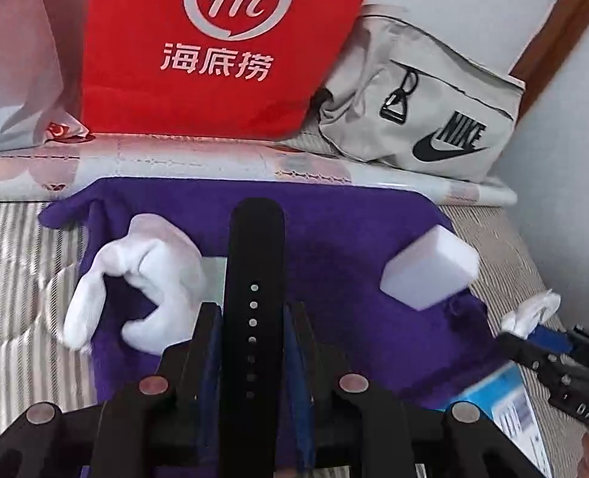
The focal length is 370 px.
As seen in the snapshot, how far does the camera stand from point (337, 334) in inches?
11.30

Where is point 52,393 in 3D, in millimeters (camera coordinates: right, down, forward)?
(-145, 98, 178)

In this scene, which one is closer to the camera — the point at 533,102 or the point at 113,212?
the point at 113,212

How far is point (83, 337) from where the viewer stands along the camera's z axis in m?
0.17

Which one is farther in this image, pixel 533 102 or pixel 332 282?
pixel 533 102

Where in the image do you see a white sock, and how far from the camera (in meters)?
(148, 284), 0.201 meters

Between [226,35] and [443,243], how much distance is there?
0.24 metres

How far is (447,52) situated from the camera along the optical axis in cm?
36.5

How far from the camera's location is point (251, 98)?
1.079 ft

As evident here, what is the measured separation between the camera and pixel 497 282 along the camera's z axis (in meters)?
0.44

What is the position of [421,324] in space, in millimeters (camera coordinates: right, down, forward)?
(120, 80, 328)

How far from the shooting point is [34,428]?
57 mm

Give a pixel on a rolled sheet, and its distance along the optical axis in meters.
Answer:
[167,169], 0.266 meters

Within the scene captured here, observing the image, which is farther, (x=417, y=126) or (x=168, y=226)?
(x=417, y=126)

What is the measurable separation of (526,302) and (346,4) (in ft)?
0.95

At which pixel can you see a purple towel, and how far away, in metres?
[335, 236], 0.344 metres

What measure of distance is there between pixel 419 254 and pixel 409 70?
20.9 centimetres

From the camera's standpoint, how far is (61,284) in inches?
8.57

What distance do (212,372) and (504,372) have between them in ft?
0.92

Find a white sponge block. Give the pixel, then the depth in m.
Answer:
(429,268), 0.282 m

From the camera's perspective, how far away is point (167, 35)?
0.24 metres

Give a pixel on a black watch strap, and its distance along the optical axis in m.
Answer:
(254, 284), 0.120 m

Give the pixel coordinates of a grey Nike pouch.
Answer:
(426, 114)
